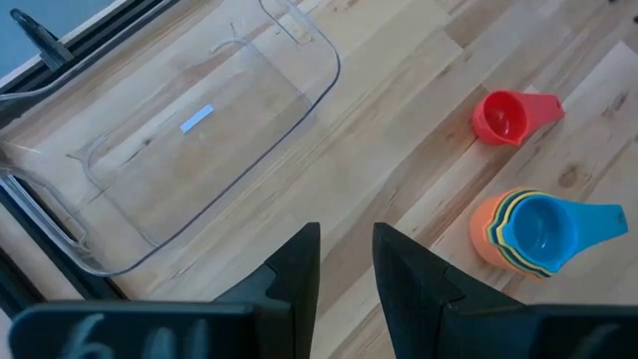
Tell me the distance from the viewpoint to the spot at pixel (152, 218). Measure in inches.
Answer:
13.2 in
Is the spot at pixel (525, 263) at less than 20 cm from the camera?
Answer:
no
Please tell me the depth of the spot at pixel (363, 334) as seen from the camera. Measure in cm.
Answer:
33.2 cm
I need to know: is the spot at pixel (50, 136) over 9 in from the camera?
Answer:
yes
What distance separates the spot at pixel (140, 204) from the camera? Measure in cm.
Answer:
33.6 cm
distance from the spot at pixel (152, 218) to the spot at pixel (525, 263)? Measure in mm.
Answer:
368 mm
